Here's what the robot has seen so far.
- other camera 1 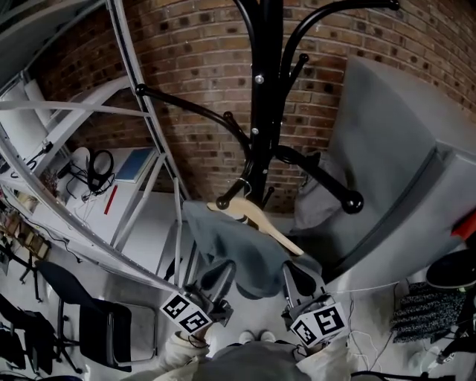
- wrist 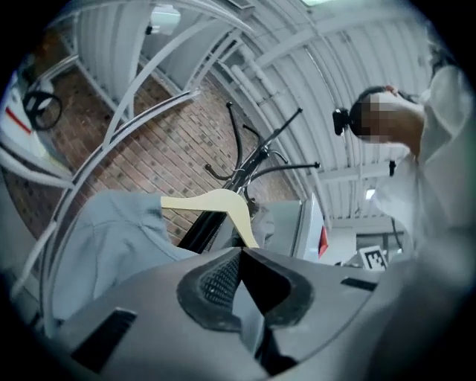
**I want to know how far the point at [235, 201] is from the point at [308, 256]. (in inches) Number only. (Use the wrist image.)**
14.9

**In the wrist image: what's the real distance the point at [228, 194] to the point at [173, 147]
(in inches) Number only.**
26.7

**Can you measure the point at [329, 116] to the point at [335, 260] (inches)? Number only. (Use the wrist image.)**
101.0

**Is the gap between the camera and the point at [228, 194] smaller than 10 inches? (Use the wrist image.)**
yes

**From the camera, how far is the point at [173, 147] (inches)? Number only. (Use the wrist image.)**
25.9

